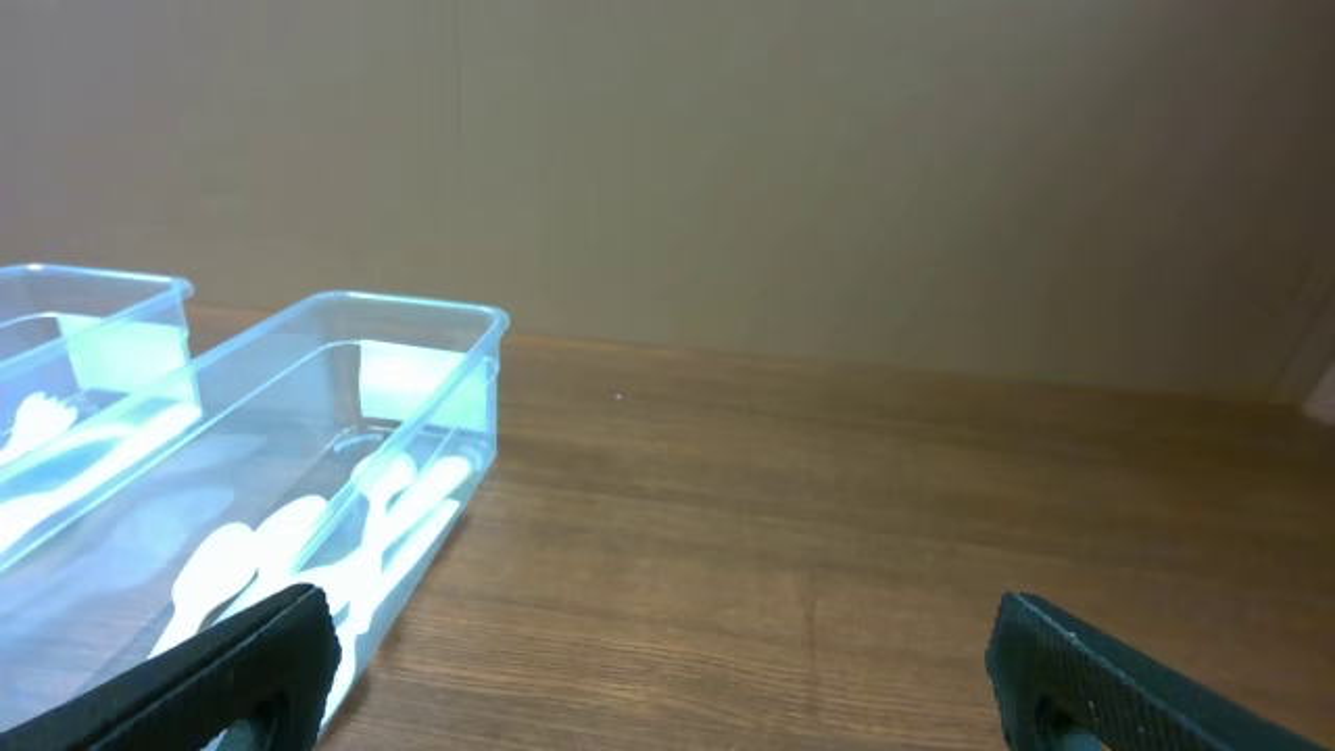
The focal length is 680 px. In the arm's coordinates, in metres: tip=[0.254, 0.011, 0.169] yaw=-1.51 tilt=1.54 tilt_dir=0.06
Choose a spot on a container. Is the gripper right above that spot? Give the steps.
Container: pixel (330, 414)
Going straight down, the gripper lands: below the image
Error right in the image ~ -0.211 m
Error up in the image ~ 0.320 m
Image right, in the arm's axes = (cos(yaw), sin(yaw)) = (cos(-1.51), sin(-1.51)) = (0.061, -0.998)
Image up, in the arm's axes = (-sin(yaw), cos(yaw)) = (0.998, 0.061)
Move = error right * image right + error up * image up = -0.211 * (0.061, -0.998) + 0.320 * (0.998, 0.061) = (0.306, 0.230) m
New position = tip + move = (0.254, 0.011) + (0.306, 0.230) = (0.560, 0.241) m
Distance to move = sqrt(0.306**2 + 0.230**2) = 0.383 m
Lined up (within 0.02 m)? 0.383 >= 0.02, so no
